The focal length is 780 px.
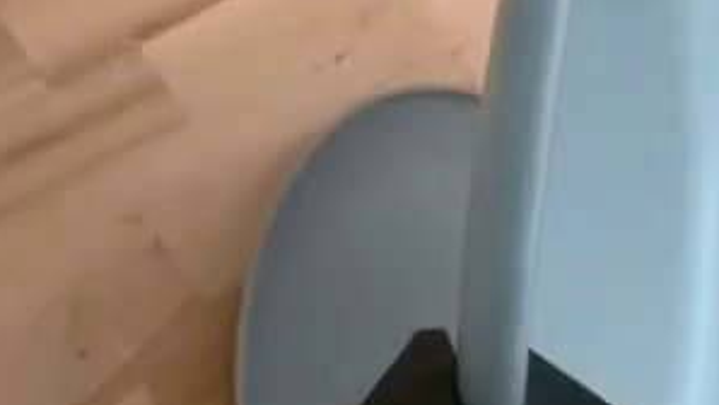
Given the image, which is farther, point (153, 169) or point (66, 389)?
point (153, 169)

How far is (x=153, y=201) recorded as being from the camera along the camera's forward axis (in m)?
0.257

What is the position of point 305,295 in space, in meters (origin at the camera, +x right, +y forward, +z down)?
(-0.019, 0.280, 0.033)

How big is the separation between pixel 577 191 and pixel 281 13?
7.92 inches

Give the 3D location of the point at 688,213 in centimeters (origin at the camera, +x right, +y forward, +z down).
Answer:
(8.2, 19.1, 0.3)

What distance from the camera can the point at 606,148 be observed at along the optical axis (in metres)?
0.156

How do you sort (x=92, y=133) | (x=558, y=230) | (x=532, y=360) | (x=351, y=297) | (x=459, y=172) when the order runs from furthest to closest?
(x=459, y=172) → (x=351, y=297) → (x=92, y=133) → (x=558, y=230) → (x=532, y=360)

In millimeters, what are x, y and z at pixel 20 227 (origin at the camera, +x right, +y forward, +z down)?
(-98, 228, 7)

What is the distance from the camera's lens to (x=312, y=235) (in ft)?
0.955

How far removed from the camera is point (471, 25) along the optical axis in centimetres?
39.8

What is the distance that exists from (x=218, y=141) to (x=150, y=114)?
0.026m

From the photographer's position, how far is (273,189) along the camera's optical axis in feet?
0.952

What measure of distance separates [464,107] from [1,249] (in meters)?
0.216

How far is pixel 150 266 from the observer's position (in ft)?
0.820

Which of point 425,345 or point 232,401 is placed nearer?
point 425,345

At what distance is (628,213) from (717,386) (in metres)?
0.065

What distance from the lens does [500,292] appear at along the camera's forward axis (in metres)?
0.080

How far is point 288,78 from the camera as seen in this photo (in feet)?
1.017

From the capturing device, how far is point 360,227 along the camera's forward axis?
1.006 ft

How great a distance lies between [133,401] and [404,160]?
15.3 centimetres

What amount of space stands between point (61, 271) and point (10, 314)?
19 millimetres

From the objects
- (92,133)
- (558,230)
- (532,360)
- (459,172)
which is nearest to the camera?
(532,360)
